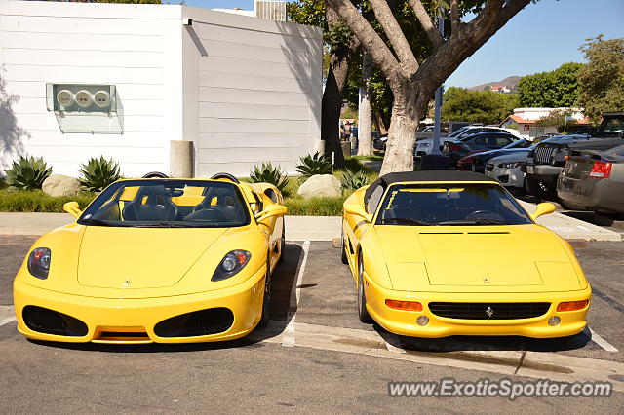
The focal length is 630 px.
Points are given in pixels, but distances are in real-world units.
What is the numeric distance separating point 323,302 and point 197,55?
12.0m

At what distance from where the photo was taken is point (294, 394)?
14.0ft

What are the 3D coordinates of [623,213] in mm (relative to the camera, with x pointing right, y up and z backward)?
(5910, -120, -11906)

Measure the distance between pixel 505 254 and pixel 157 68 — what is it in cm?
1361

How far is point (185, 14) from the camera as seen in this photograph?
54.5 feet

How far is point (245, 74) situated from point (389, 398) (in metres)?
15.0

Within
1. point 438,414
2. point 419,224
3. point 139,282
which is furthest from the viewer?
point 419,224

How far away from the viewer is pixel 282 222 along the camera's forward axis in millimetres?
8250

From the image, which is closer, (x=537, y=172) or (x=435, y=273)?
(x=435, y=273)

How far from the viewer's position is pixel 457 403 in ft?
13.7

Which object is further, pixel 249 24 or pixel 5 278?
pixel 249 24

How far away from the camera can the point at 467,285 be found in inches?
193

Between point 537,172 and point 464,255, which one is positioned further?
point 537,172

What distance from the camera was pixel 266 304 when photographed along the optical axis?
5.69 metres

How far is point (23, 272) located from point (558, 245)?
15.0 feet

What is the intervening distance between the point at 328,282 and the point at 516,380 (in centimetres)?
341

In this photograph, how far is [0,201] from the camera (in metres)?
12.9

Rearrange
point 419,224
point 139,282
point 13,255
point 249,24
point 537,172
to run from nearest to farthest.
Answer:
point 139,282 → point 419,224 → point 13,255 → point 537,172 → point 249,24

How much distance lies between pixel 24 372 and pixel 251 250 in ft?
6.46

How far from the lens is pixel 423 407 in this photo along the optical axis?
13.4 feet

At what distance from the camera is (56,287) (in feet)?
15.8

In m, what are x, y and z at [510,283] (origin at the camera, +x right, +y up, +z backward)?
(1.56, -0.60, -4.93)

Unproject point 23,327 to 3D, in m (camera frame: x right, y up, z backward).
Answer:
(-2.24, -0.94, -4.88)
